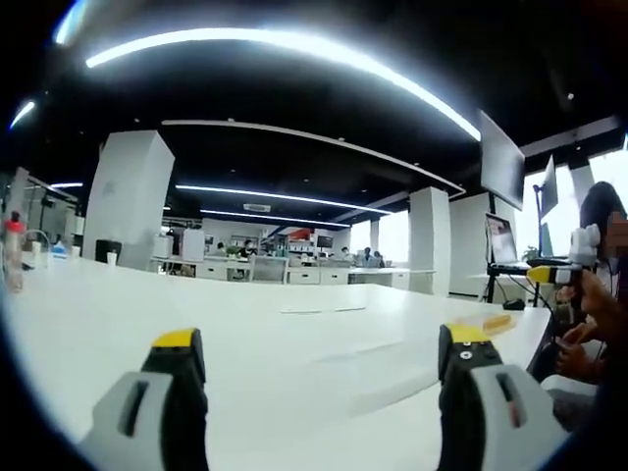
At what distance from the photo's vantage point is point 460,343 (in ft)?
0.213

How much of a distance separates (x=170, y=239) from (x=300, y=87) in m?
2.513

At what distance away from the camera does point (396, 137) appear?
9.281ft

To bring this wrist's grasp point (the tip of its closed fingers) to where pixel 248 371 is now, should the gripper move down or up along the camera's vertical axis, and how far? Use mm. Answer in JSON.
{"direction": "down", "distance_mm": 147}

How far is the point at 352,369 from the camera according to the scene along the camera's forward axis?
10.62 inches

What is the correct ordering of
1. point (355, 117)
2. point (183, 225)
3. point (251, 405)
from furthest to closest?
1. point (183, 225)
2. point (355, 117)
3. point (251, 405)

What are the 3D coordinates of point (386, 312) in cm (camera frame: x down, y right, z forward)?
(25.7, 22.8, 63.1)

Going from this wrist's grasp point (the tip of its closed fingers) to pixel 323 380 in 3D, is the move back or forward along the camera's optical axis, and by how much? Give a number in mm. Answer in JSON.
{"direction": "forward", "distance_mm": 114}

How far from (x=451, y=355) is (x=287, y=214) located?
5.849m

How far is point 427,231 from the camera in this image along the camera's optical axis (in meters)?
4.222

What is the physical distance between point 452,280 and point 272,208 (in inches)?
206.83

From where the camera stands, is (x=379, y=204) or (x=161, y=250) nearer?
(x=161, y=250)

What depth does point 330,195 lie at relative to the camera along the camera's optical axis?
5.276 metres

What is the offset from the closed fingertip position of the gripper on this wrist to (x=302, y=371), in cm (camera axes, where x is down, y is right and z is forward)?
(15.3, -2.0, 13.7)

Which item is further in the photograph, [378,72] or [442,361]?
[378,72]

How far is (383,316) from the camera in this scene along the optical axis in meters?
0.577

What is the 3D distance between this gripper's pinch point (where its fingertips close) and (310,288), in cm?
101.8

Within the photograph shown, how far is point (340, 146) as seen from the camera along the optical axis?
10.458 feet

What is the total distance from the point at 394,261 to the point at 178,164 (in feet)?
19.904

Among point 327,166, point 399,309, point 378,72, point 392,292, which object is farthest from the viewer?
point 327,166

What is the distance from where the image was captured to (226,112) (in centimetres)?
224.1

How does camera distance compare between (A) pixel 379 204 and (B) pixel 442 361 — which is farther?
(A) pixel 379 204

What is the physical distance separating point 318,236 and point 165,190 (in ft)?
12.551

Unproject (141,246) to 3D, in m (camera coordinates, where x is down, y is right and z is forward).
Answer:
(0.164, -2.480, 2.135)

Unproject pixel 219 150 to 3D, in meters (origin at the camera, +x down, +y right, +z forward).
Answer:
(-1.482, -1.725, 3.128)

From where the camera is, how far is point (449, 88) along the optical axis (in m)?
1.575

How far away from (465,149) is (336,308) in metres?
3.779
